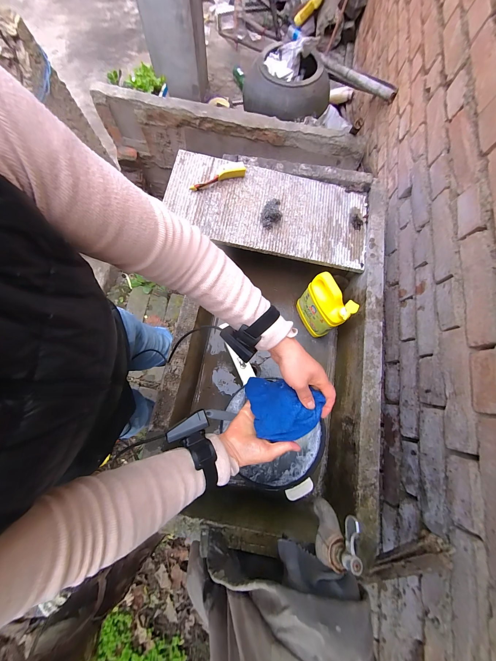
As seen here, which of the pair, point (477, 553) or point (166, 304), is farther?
point (166, 304)

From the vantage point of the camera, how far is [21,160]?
144mm

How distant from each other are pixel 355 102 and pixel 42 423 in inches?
81.69

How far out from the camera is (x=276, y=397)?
40.2 cm

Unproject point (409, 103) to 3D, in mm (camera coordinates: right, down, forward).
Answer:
(569, -797, 824)

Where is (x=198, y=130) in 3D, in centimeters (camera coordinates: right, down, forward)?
(-22.5, -90.8, 106.6)

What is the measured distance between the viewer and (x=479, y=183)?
50.5 cm

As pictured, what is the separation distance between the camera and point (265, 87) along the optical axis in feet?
3.92

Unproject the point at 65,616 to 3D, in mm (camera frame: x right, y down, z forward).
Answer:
(-409, 642, 526)

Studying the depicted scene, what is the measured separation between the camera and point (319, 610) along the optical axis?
0.23m

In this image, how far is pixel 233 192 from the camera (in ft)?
2.27

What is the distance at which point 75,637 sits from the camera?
1.523 feet

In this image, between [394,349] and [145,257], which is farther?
[394,349]

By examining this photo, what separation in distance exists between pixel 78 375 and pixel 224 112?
1264 millimetres

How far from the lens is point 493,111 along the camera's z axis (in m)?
0.50

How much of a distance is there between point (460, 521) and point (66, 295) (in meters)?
0.69

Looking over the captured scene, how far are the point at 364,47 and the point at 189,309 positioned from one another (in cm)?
213.1

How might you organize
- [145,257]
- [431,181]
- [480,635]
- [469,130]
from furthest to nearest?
[431,181] → [469,130] → [480,635] → [145,257]

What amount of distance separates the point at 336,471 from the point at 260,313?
544 mm

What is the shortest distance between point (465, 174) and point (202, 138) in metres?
1.06

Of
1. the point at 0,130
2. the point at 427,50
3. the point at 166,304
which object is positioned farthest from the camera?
the point at 166,304

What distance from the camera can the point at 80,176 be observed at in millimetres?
175

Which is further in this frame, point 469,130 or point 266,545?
point 469,130
